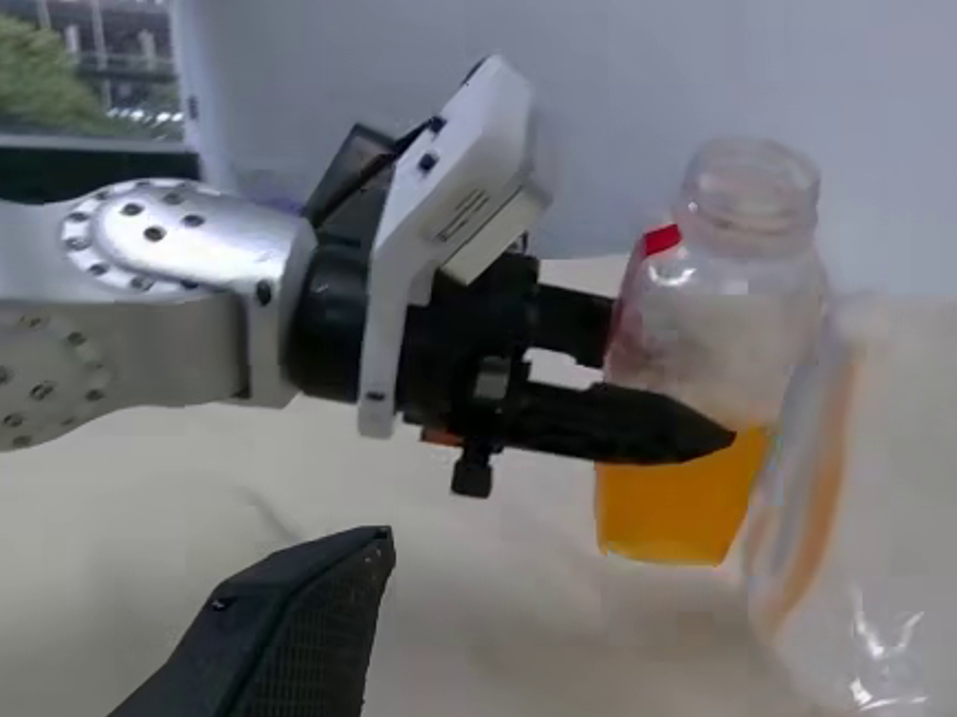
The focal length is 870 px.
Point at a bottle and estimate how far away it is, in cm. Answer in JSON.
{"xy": [727, 282], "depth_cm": 24.8}
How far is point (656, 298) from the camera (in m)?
0.253
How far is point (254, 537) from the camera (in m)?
0.379
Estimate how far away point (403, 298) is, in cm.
23.3
